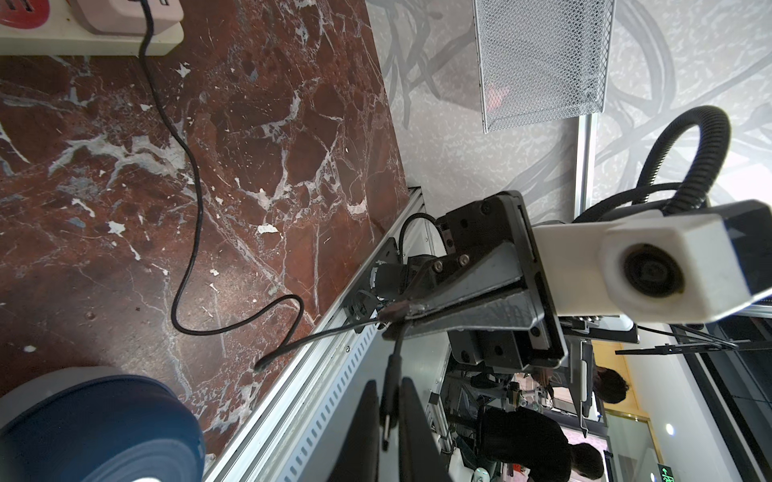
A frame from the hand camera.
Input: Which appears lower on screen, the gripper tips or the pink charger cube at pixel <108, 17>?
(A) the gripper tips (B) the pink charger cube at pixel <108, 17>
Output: (A)
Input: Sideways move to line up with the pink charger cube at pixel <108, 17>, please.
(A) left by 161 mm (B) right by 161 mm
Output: (A)
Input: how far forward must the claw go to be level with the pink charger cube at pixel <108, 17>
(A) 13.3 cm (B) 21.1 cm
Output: (A)
